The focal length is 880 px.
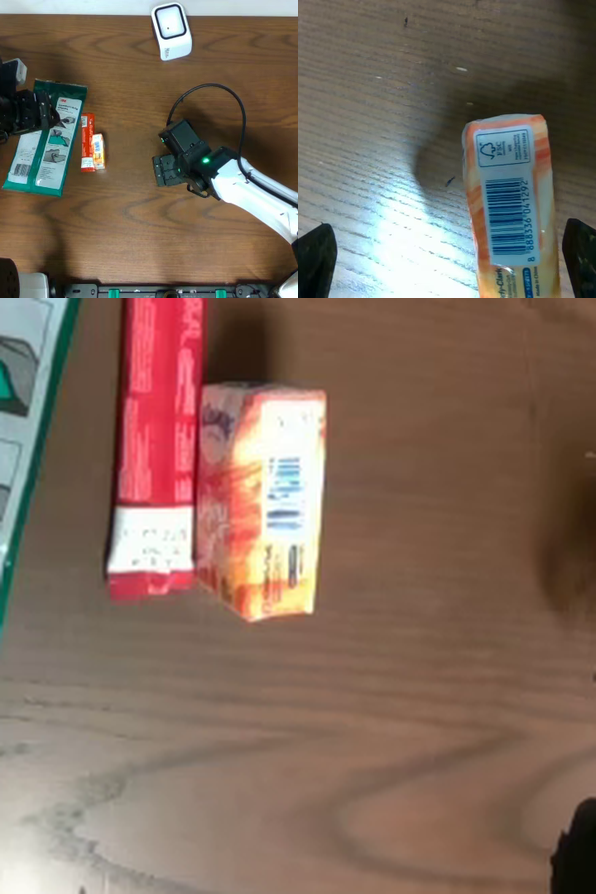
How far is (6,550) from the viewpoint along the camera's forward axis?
11.27 inches

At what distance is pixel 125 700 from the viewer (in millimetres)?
333

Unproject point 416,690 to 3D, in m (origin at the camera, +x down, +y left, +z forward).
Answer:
(0.040, -0.049, 0.388)

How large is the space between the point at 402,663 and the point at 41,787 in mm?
157

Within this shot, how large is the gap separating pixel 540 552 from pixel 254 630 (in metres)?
0.135

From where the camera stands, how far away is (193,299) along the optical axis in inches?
11.59

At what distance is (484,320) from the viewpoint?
355mm

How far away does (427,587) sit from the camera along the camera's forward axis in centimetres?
37.7

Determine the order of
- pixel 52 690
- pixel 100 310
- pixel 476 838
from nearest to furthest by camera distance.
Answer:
pixel 100 310 < pixel 52 690 < pixel 476 838

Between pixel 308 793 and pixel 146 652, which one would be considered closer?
pixel 146 652

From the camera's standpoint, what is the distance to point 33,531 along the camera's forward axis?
0.987 feet

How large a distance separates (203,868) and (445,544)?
6.60 inches

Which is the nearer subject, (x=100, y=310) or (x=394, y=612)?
(x=100, y=310)

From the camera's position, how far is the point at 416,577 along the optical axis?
37.3 centimetres

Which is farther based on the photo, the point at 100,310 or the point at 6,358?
the point at 100,310

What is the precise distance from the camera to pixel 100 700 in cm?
32.9

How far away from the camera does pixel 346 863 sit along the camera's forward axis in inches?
15.66

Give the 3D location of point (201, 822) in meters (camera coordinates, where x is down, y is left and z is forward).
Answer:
(0.092, 0.041, 0.362)

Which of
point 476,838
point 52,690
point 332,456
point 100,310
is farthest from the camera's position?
point 476,838

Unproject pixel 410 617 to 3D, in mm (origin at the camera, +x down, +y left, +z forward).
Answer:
(8, -46, 378)

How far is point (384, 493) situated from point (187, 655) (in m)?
0.102

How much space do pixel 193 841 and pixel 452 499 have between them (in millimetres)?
176

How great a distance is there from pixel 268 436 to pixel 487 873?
0.848ft
